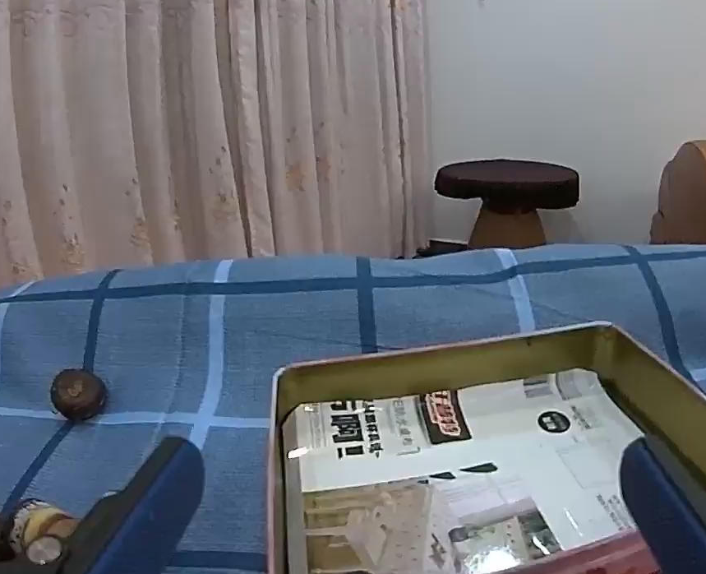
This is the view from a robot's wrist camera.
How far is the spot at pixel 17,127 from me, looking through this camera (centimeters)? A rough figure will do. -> 89
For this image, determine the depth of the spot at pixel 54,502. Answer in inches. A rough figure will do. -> 9
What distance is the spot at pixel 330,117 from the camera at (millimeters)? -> 1857
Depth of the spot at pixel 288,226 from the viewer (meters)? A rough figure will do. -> 1.73
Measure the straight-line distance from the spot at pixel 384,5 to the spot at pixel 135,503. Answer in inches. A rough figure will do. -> 91
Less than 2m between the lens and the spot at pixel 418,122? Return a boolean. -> false
